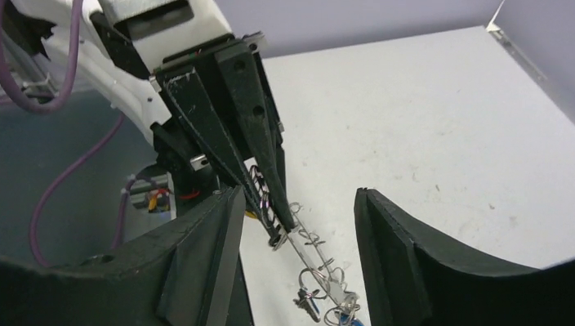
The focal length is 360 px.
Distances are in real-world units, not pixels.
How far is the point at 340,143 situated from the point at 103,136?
0.428 meters

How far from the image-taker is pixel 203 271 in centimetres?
9.9

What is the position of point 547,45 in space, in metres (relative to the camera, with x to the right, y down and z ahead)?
(0.585, -0.264, 0.750)

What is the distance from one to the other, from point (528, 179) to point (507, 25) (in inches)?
17.86

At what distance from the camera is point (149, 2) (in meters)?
0.179

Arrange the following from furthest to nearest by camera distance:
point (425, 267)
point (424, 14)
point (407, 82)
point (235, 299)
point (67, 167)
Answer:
1. point (424, 14)
2. point (407, 82)
3. point (67, 167)
4. point (235, 299)
5. point (425, 267)

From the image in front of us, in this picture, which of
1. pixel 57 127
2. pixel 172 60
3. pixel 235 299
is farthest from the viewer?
pixel 57 127

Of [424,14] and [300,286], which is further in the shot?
[424,14]

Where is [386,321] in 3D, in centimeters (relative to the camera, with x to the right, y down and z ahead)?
(2.8, 4.5, 10.0)

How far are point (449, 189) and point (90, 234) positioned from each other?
1.899 ft

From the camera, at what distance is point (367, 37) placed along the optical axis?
0.822 metres

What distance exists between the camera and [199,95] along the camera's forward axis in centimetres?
22.2

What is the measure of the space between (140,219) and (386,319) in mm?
525

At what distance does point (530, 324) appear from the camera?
43 millimetres

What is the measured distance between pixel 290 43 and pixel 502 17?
55.2 cm

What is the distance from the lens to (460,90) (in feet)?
2.406

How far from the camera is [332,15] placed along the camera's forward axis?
74.3cm

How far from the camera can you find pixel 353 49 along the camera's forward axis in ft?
2.616

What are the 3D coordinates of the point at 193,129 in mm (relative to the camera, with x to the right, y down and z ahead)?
(-60, -22, 231)

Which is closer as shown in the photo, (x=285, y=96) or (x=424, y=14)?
(x=285, y=96)

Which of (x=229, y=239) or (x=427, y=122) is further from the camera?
(x=427, y=122)

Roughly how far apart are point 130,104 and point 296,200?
0.284 meters

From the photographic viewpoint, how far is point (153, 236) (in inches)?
3.66
